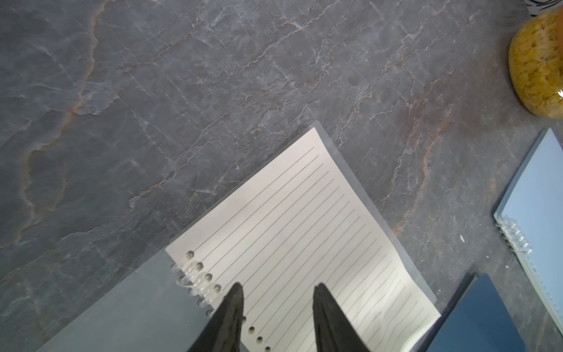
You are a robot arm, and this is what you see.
Seen from the wrist camera, the spiral at pixel (197, 281) is offset from the fingertips by 58 mm left.
Along where the gripper points, the separation between its tips and the spiral at pixel (197, 281) is 31 mm.
